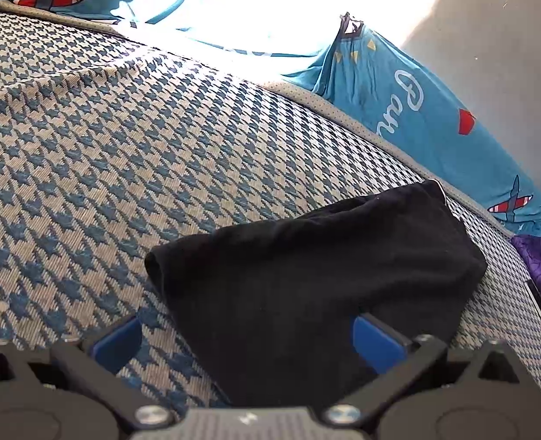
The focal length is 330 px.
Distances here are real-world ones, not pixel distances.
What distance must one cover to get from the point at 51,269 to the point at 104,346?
95mm

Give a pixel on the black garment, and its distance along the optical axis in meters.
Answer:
(319, 286), 0.251 meters

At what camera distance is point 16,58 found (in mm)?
255

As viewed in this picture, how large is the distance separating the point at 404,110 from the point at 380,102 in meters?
0.05

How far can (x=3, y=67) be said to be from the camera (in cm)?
23.7

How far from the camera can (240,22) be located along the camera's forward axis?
449 millimetres

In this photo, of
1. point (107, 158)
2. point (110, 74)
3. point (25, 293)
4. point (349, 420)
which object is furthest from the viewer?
point (110, 74)

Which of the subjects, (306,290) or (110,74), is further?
(110,74)

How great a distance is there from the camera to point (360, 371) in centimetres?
21.4

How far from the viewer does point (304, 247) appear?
267 millimetres

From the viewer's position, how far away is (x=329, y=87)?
520 millimetres

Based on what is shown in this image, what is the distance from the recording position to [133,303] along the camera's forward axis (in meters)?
0.17

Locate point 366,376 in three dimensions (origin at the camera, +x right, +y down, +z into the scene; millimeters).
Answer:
(73, 114, 214)

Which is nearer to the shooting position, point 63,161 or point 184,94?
point 63,161

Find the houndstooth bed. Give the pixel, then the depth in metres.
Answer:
[74, 168], 0.214 metres

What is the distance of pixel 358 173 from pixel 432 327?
0.748 feet

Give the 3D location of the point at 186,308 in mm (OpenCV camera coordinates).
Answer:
(-49, 52, 182)

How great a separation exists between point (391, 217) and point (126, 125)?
11.86 inches

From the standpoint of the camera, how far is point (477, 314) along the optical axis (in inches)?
14.88
